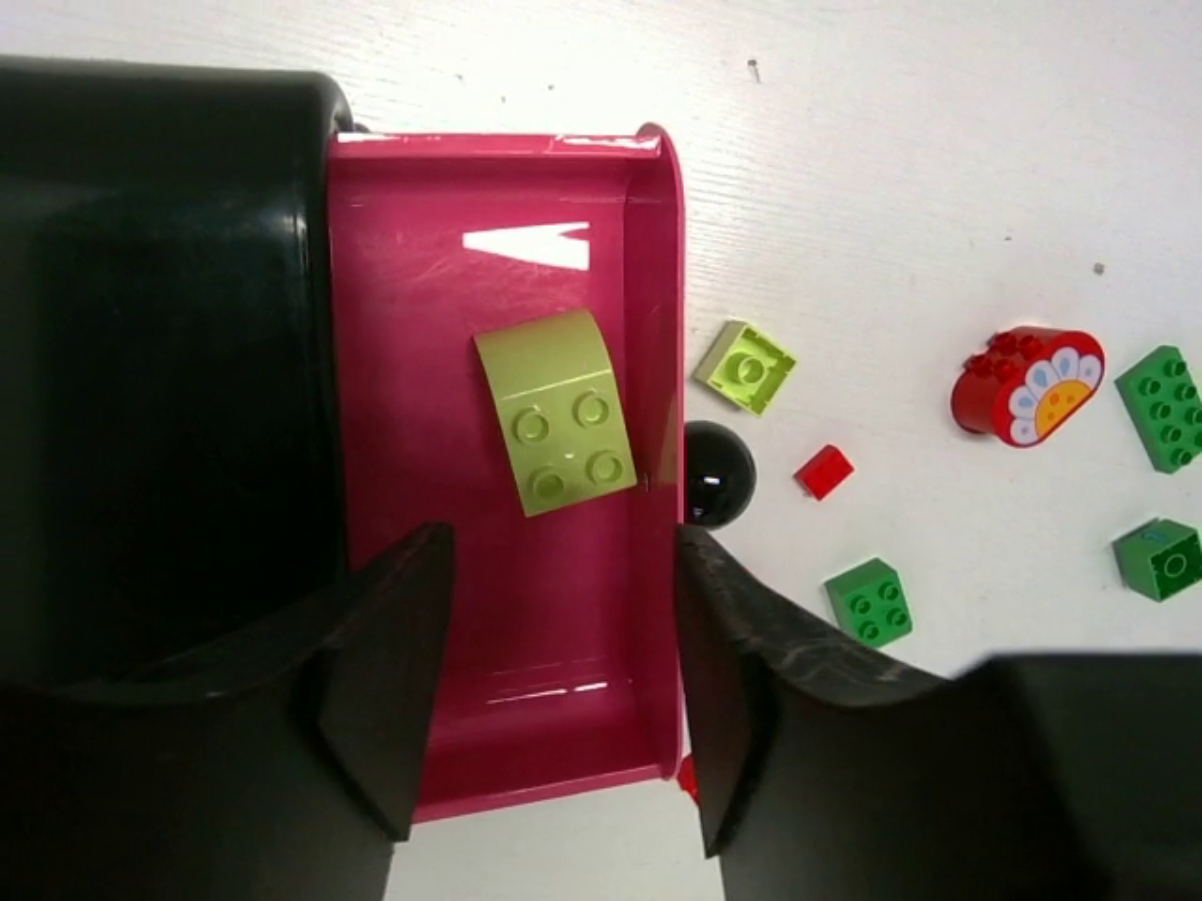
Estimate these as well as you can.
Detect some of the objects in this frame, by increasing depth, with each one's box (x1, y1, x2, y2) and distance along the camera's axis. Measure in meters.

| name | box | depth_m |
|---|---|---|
| lime green toy block | [475, 310, 637, 516] | 0.184 |
| black ball | [686, 420, 757, 529] | 0.193 |
| pink plastic drawer | [329, 128, 684, 820] | 0.224 |
| green toy block | [693, 321, 794, 415] | 0.336 |
| red flower toy block | [950, 327, 1104, 447] | 0.342 |
| small red block | [794, 445, 855, 501] | 0.362 |
| green toy block | [824, 557, 913, 648] | 0.369 |
| green toy block | [1116, 345, 1202, 473] | 0.382 |
| green toy block | [1114, 518, 1202, 601] | 0.397 |

